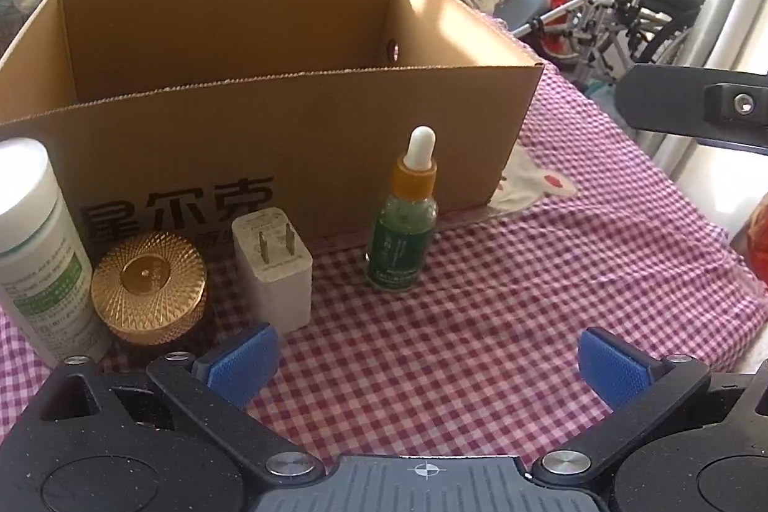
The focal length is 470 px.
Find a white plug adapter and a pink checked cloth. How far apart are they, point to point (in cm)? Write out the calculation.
White plug adapter: pixel (273, 270), depth ≈ 19.1 cm
Pink checked cloth: pixel (521, 295), depth ≈ 26.7 cm
Gap across the image ≈ 12.2 cm
Depth gap = 26.7 − 19.1 = 7.6 cm
Straight-line distance = √(gap across the image² + depth gap²) = √(12.2² + 7.6²) = 14.4 cm
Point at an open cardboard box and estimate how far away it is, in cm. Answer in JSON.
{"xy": [278, 139], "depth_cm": 20.4}
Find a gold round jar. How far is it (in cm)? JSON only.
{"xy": [149, 287], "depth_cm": 17.0}
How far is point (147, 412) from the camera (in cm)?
7.9
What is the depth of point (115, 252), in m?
0.18
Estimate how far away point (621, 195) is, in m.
0.37
